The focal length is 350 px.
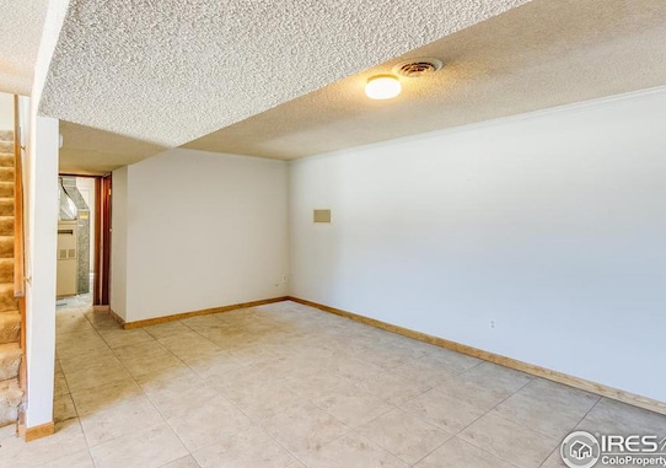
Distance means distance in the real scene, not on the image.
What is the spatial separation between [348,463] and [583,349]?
7.40 ft

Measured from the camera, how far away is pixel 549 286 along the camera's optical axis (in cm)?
322

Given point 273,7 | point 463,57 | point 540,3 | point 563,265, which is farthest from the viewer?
point 563,265

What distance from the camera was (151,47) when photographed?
1.37 metres

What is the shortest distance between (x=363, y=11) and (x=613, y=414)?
10.4 ft

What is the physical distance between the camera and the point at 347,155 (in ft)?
16.2

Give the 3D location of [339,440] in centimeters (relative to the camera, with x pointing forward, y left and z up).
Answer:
(222, -4, -128)

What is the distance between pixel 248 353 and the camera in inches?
142

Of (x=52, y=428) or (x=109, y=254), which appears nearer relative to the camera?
(x=52, y=428)

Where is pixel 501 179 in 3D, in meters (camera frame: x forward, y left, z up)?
(3.50, -1.63, 0.53)

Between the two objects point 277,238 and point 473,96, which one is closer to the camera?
point 473,96

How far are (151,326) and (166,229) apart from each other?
127 centimetres

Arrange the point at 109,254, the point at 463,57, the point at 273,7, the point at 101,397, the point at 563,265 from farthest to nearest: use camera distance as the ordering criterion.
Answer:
the point at 109,254
the point at 563,265
the point at 101,397
the point at 463,57
the point at 273,7

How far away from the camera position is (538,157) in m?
3.27

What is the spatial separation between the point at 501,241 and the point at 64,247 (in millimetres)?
6511

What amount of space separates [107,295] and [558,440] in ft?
18.9

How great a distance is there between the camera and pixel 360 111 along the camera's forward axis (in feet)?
10.4

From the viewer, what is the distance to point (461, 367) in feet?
11.1

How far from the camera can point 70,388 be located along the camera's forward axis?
2785 millimetres

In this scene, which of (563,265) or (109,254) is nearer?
(563,265)

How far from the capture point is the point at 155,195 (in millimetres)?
4574

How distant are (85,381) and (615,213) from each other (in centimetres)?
454

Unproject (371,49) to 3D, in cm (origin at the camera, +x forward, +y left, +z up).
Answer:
(141, -15, 73)
